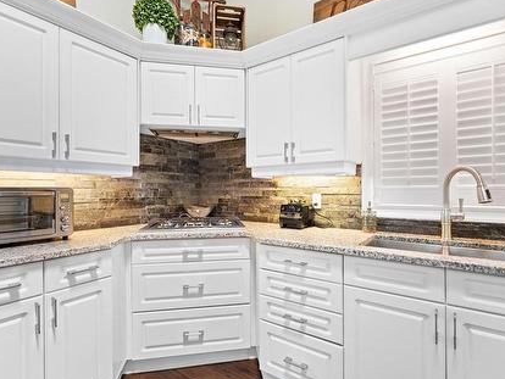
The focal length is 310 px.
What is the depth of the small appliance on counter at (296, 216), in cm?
233.6
